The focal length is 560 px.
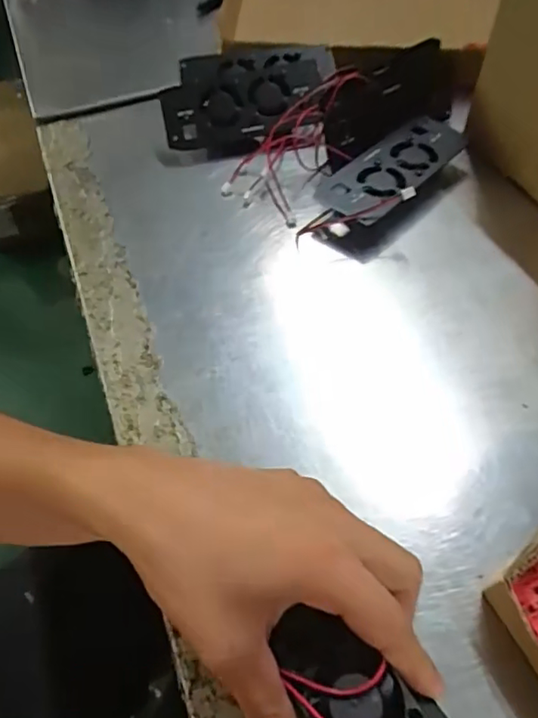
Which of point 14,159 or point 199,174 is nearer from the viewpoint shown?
point 199,174

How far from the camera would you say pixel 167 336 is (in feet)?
1.247

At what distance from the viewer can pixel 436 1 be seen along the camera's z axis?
0.691 meters

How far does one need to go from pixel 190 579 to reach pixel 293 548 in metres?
0.041

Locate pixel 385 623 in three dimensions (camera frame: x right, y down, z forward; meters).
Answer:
(0.046, 0.103, 0.220)

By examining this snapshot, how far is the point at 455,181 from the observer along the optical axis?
1.567 ft

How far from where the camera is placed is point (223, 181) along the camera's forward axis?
47.5 centimetres

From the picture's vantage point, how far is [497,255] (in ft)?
1.361

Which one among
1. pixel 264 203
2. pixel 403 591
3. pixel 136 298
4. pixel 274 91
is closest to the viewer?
pixel 403 591

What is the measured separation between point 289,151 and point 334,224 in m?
0.097

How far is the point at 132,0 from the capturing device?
2.284 ft

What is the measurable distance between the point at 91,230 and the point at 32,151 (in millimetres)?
1209

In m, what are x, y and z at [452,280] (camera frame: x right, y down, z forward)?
(0.130, -0.056, 0.399)

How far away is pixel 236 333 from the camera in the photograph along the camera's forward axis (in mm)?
375

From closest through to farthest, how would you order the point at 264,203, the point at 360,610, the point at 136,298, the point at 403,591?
the point at 360,610, the point at 403,591, the point at 136,298, the point at 264,203

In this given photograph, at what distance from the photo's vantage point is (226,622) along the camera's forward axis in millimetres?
213

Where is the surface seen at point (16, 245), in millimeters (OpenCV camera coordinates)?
(-710, -319, 1580)

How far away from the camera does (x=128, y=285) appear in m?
0.404

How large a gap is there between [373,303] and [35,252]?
1398 mm

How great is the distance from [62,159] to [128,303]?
7.28 inches

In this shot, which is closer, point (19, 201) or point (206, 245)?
point (206, 245)

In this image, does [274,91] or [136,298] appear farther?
[274,91]

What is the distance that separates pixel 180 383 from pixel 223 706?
177 millimetres
